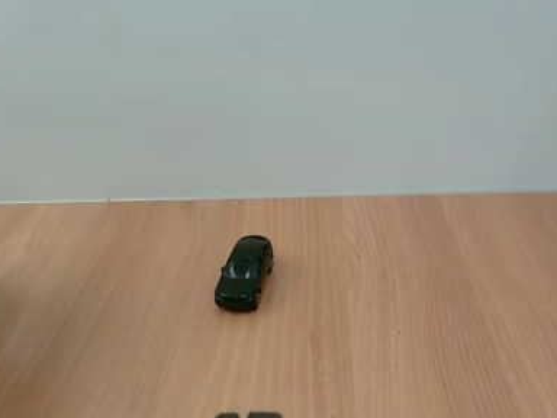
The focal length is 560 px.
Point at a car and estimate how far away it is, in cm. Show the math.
Position in the image: (251, 263)
Edge pixels: (224, 265), (265, 281)
Span in the image = √((265 - 224)² + (281 - 265)²) = 44 px
Actual span ≈ 2.9 cm
Distance = focal length × actual span / span in the image = 560 × 2.9 / 44 = 36.9 cm
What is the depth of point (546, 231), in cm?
42.8
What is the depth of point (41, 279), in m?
0.40
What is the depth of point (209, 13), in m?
0.40
